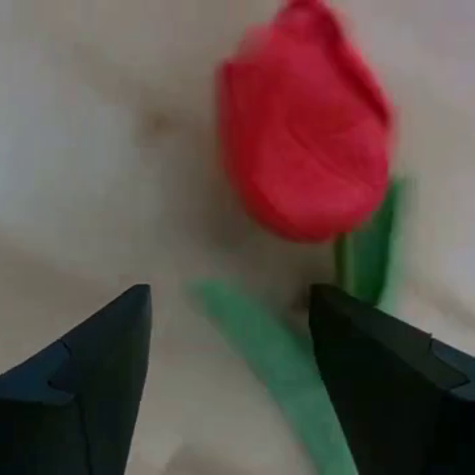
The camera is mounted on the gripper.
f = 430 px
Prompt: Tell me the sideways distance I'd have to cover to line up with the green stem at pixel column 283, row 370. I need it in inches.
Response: 0.5 to the right

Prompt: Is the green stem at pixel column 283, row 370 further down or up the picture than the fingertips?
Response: down

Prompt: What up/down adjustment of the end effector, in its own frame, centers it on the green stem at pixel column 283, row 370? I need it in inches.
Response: 1.0 down

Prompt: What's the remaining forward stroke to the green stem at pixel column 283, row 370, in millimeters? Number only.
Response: 6

